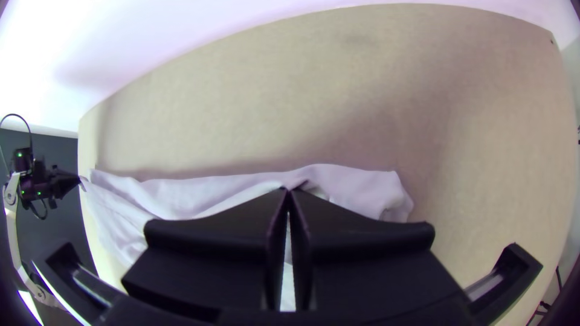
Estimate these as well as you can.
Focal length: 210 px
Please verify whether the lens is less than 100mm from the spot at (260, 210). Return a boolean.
True
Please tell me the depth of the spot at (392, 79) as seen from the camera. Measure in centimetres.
Approx. 14.3cm.
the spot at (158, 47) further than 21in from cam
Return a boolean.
False
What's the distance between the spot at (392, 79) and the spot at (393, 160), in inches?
Approx. 2.5in.
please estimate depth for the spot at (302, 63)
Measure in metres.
Approx. 0.170m.
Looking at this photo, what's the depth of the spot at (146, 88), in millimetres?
Approx. 257mm.
